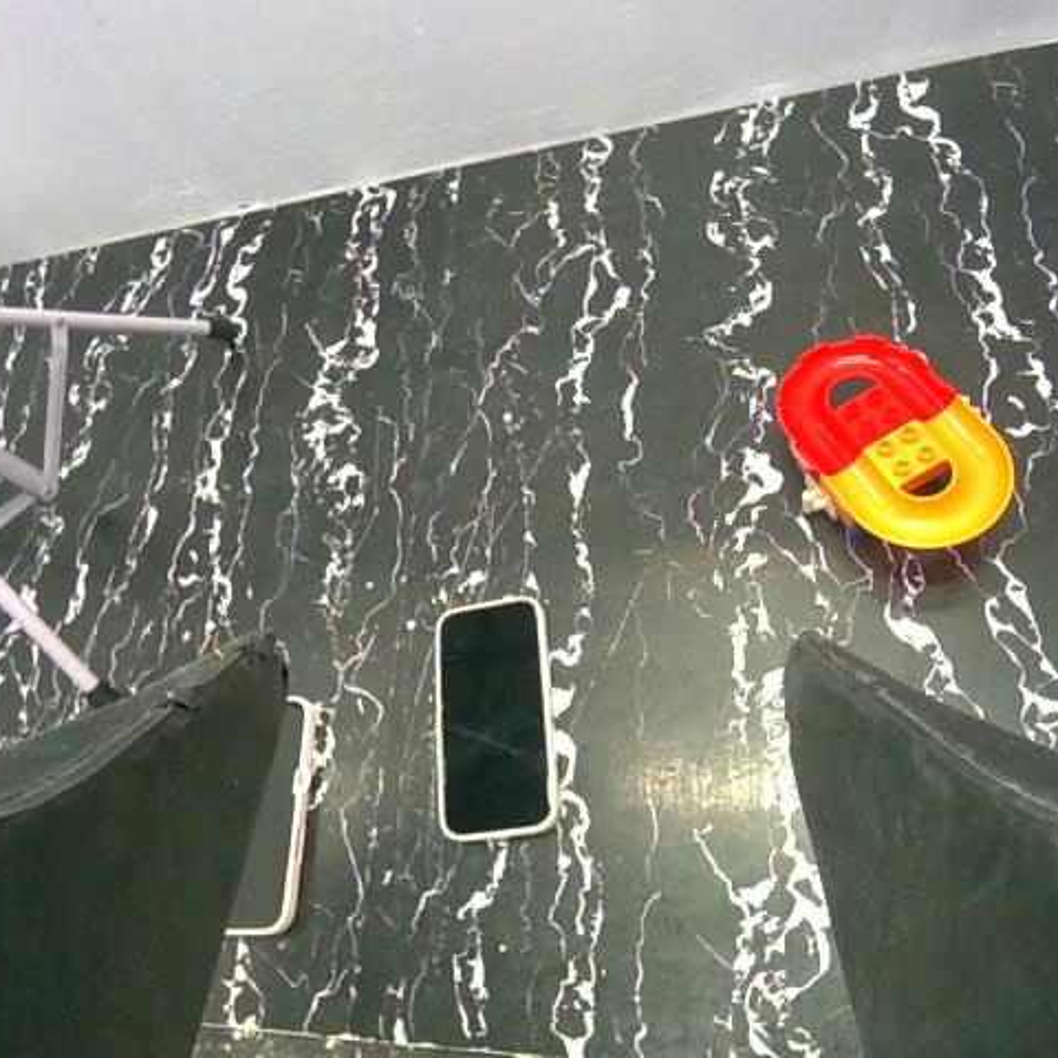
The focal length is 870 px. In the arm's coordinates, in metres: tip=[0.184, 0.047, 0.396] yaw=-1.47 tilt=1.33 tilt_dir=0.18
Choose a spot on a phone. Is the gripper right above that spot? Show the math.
Phone: pixel (497, 770)
Spot straight below the gripper: (742, 865)
Gap right in the picture ≈ -0.142 m
Gap up in the picture ≈ 0.059 m
Picture right, in the arm's axes = (cos(yaw), sin(yaw)) = (cos(-1.47), sin(-1.47)) = (0.101, -0.995)
Picture up, in the arm's axes = (-sin(yaw), cos(yaw)) = (0.995, 0.101)
Move = gap right × picture right + gap up × picture up = -0.142 × (0.101, -0.995) + 0.059 × (0.995, 0.101) = (0.044, 0.147) m
Target = tip + move = (0.184, 0.047) + (0.044, 0.147) = (0.228, 0.194) m
Length of the move = √(0.044² + 0.147²) = 0.153 m
Lined up (within 0.02 m)? 0.153 ≥ 0.02, so no
